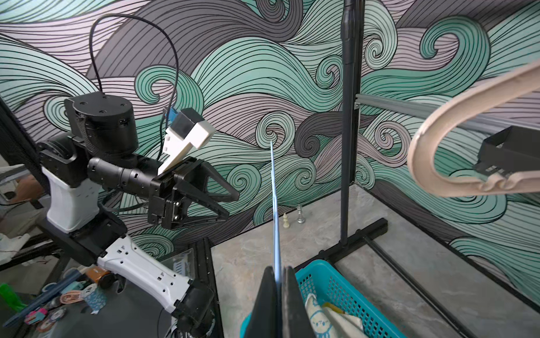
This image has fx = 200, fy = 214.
Measured from the camera, point (420, 134) is 15 centimetres away.
The estimated depth of point (335, 39) from the camera is 69 centimetres.
The z-distance from the camera to point (225, 61) is 58 centimetres.
Along the depth axis, point (110, 320) lies beyond point (373, 309) by 17 centimetres.
Looking at point (82, 242) and point (440, 114), the camera sits closer to point (440, 114).
Taking depth into account, point (82, 242) and point (373, 309) are 58 centimetres apart.
The distance separating point (225, 61) and point (110, 320) is roughly 79 centimetres.
Taking depth into account, point (440, 114) and point (335, 39) are 69 centimetres apart.
